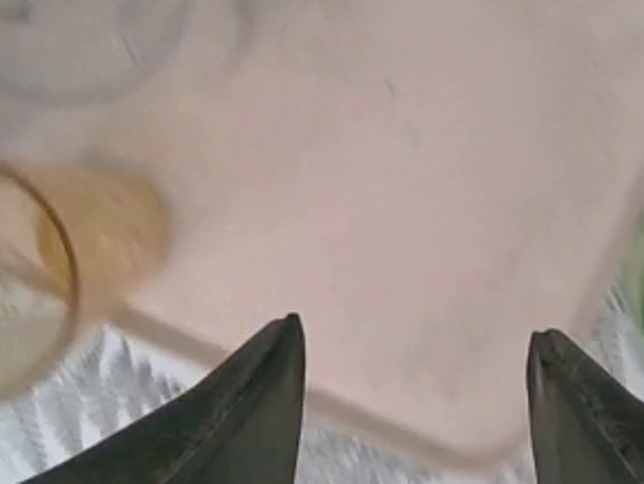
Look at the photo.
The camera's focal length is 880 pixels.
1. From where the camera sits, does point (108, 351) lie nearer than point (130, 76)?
nope
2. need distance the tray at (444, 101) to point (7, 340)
21.4 cm
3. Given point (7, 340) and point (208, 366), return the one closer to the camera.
point (7, 340)
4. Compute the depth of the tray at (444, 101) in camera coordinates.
40.6 cm
